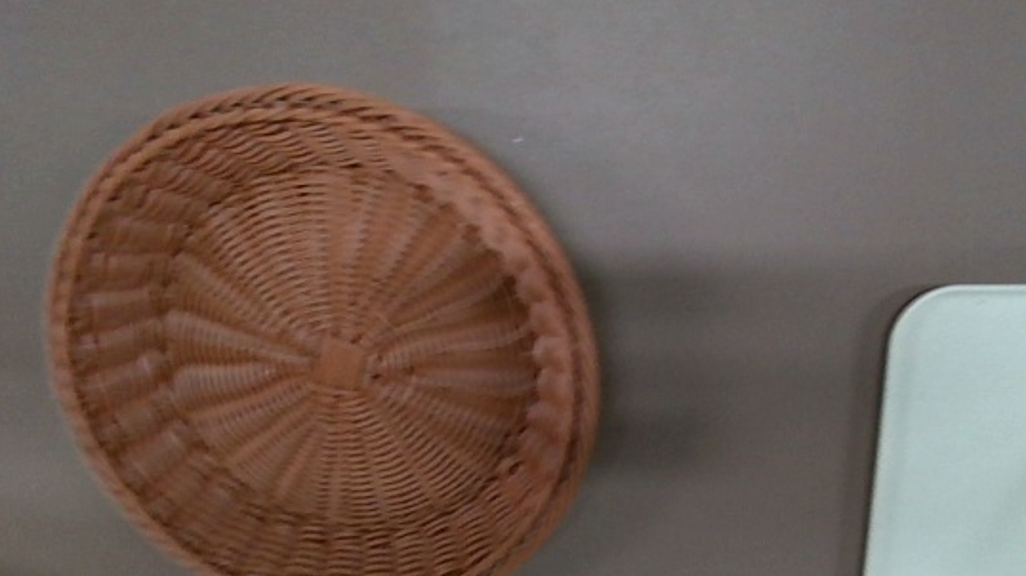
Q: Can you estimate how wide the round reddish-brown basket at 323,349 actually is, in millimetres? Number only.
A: 287
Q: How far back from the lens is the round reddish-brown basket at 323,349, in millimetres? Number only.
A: 431
